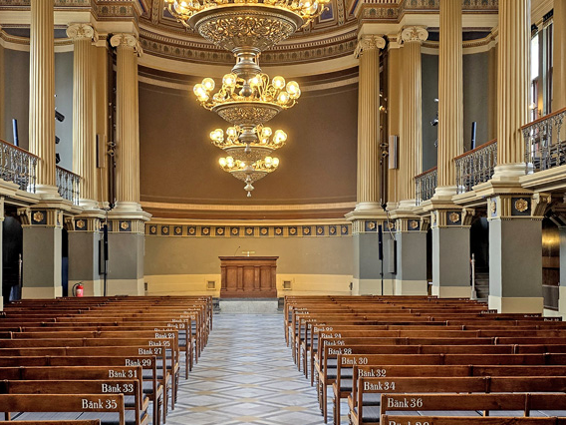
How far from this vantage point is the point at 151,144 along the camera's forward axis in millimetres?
26043

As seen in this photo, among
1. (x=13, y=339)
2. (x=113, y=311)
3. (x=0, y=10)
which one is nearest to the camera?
(x=13, y=339)

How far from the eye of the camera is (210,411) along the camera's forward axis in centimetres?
772

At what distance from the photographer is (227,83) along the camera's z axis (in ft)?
48.4

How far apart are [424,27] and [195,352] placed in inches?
529

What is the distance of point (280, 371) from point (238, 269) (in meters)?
11.7

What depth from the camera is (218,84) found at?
1006 inches

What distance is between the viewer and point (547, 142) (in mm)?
11613

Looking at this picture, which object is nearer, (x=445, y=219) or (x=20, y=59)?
(x=445, y=219)

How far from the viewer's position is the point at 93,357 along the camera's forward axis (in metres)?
5.71

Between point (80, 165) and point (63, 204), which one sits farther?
point (80, 165)

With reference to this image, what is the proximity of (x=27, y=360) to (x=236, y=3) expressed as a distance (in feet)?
20.9

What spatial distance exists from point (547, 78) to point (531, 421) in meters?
16.7

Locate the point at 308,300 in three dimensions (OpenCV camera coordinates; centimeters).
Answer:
(53, 184, 1461)

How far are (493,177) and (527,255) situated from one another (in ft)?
4.72

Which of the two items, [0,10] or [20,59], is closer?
[0,10]

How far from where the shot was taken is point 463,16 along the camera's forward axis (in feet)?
68.0

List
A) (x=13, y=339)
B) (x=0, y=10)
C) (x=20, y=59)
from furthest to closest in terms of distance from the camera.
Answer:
(x=20, y=59)
(x=0, y=10)
(x=13, y=339)

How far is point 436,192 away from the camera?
50.5 feet

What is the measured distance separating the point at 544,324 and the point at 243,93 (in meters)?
8.23

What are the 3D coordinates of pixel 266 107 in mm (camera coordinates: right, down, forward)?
(-347, -2187, 14679)

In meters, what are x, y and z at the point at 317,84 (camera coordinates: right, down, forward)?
(1.29, -4.83, 26.66)

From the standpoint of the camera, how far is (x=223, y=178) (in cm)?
2697
